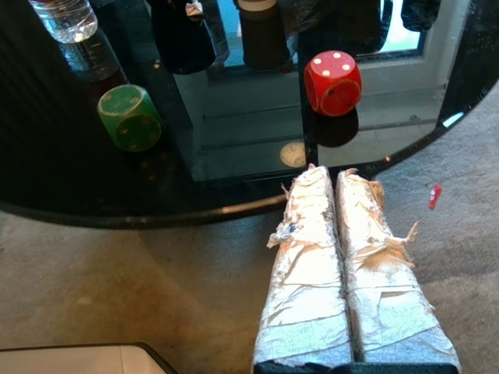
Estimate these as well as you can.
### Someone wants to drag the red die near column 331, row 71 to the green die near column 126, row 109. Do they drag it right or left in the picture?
left

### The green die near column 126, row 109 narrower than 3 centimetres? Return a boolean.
false

